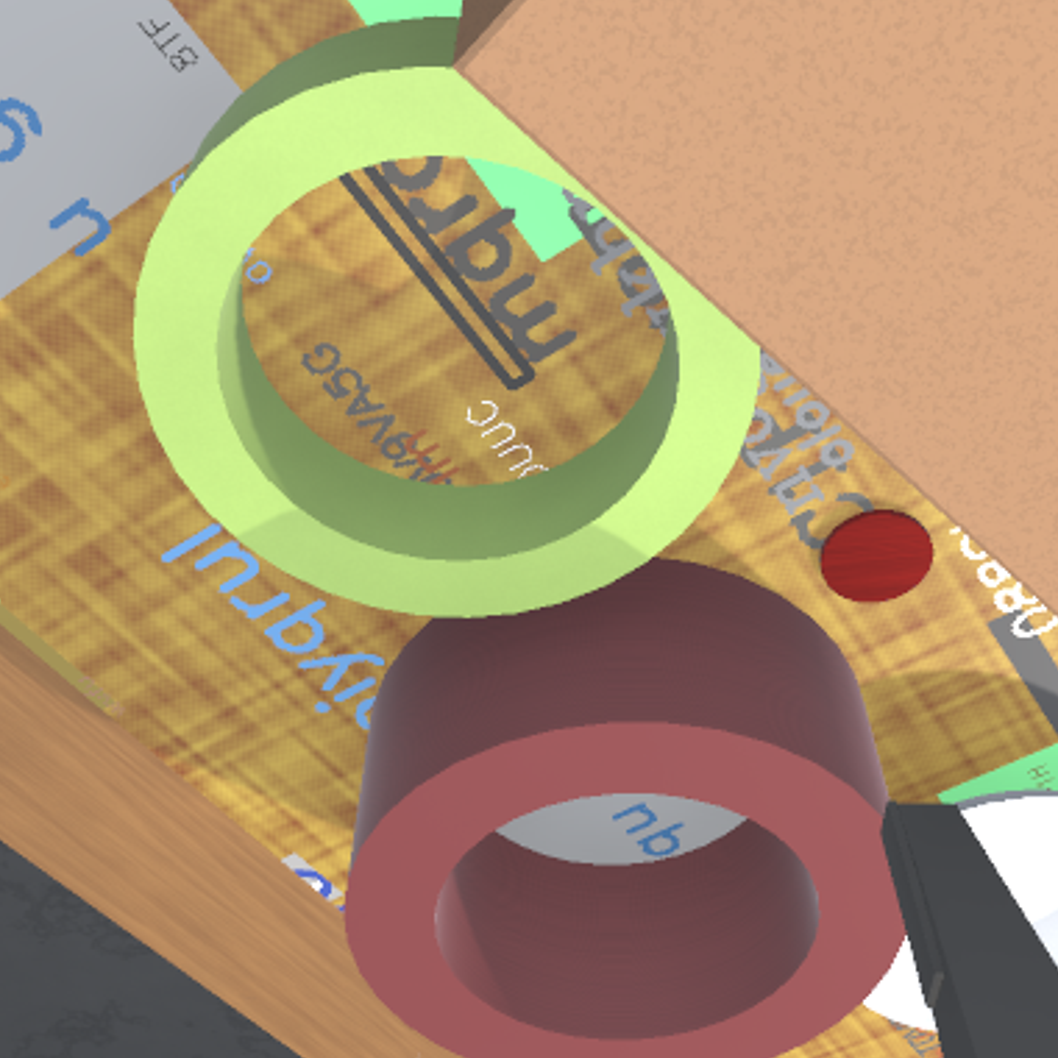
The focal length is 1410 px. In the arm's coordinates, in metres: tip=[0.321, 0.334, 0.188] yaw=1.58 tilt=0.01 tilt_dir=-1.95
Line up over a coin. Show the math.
Coin: at (875, 555)
Spot straight below the gripper: (463, 334)
Error right in the image ≈ 0.082 m
Error up in the image ≈ -0.048 m
Image right, in the arm's axes = (cos(yaw), sin(yaw)) = (cos(1.58), sin(1.58)) = (-0.009, 1.000)
Image up, in the arm's axes = (-sin(yaw), cos(yaw)) = (-1.000, -0.009)
Move = error right * image right + error up * image up = 0.082 * (-0.009, 1.000) + (-0.048) * (-1.000, -0.009) = (0.047, 0.082) m
Target = tip + move = (0.321, 0.334) + (0.047, 0.082) = (0.368, 0.416) m
Length of the move = sqrt(0.047^2 + 0.082^2) = 0.095 m
Lined up before the move (within 0.02 m)? 0.095 >= 0.02, so no
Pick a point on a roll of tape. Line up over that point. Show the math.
Roll of tape: at (338, 494)
Spot straight below the gripper: (463, 334)
Error right in the image ≈ -0.023 m
Error up in the image ≈ -0.027 m
Image right, in the arm's axes = (cos(yaw), sin(yaw)) = (cos(1.58), sin(1.58)) = (-0.009, 1.000)
Image up, in the arm's axes = (-sin(yaw), cos(yaw)) = (-1.000, -0.009)
Move = error right * image right + error up * image up = -0.023 * (-0.009, 1.000) + (-0.027) * (-1.000, -0.009) = (0.027, -0.023) m
Target = tip + move = (0.321, 0.334) + (0.027, -0.023) = (0.348, 0.311) m
Length of the move = sqrt(0.027^2 + (-0.023)^2) = 0.035 m
Lined up before the move (within 0.02 m)? 0.035 >= 0.02, so no
